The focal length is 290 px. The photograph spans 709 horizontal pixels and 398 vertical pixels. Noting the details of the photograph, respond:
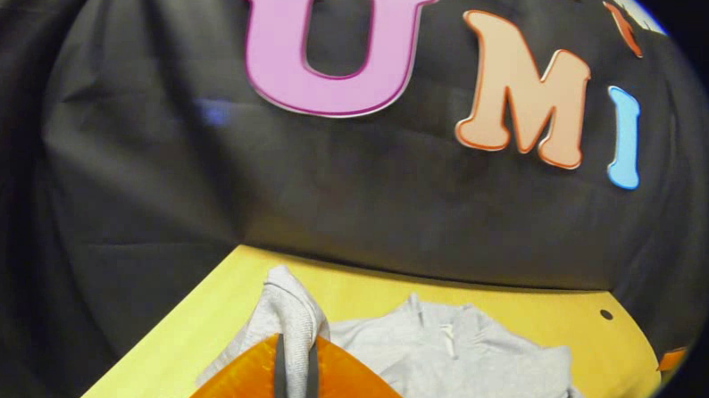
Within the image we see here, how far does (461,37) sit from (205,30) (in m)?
0.453

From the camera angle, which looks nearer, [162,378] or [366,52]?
[162,378]

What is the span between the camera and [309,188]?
513 mm

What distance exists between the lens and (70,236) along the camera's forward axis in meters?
0.381

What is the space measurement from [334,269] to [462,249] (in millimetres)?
267

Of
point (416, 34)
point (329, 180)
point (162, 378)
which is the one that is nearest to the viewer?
point (162, 378)

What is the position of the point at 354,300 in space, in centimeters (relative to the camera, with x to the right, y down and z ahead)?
(0.4, 19.7, 46.4)

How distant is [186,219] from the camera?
491mm

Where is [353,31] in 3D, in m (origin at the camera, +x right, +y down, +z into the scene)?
(0.012, -0.317, 0.403)

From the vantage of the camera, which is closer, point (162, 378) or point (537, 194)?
point (162, 378)

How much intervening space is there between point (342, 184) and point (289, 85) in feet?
0.711

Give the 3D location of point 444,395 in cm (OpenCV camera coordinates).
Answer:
(12.1, 25.6, 25.0)

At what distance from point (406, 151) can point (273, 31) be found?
32.9cm

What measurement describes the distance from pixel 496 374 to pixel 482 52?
568 mm

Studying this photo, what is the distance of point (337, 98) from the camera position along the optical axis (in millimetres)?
445

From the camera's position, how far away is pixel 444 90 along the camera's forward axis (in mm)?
443

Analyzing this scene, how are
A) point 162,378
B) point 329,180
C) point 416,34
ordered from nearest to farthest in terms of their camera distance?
point 162,378
point 416,34
point 329,180

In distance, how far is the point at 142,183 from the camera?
0.436 m

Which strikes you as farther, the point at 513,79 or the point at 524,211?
the point at 524,211

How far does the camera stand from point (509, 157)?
1.592 ft

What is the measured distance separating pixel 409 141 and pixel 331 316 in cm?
34.9

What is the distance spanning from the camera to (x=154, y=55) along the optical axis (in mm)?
371

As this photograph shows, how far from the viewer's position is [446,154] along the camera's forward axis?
0.484 meters
